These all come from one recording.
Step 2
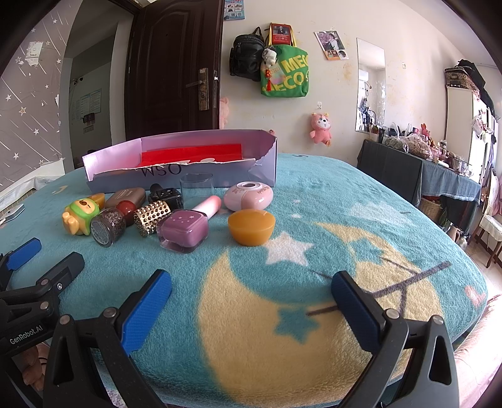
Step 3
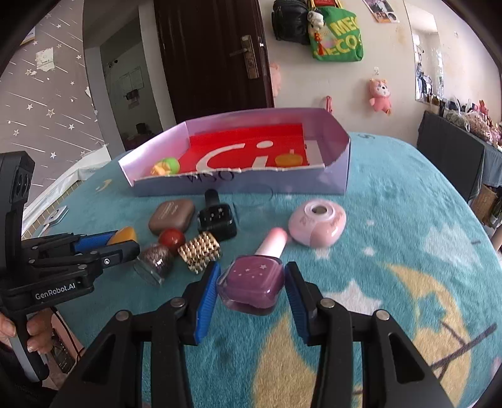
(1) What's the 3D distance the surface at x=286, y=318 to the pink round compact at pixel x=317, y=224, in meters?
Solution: The distance is about 0.074 meters.
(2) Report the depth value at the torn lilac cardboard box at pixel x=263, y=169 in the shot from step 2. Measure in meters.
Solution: Roughly 0.246 meters.
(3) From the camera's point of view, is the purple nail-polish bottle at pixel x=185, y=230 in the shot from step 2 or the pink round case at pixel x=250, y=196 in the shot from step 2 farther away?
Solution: Probably the pink round case.
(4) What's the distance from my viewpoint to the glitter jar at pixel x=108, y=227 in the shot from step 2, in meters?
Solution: 0.130 meters.
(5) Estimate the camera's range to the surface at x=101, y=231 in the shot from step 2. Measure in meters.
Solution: The surface at x=101, y=231 in the shot from step 2 sits about 0.130 meters away.
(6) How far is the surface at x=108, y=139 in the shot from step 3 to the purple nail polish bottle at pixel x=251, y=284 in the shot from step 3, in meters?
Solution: My estimate is 2.514 meters.
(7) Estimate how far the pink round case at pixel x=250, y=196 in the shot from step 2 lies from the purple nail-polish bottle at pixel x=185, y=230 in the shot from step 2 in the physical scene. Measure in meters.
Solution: I'd say 0.074 meters.
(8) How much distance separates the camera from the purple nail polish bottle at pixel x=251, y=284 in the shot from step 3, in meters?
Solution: I'd say 0.102 meters.
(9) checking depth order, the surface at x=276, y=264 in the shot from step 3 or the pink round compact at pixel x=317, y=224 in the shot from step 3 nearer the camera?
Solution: The surface at x=276, y=264 in the shot from step 3, by the look of it.
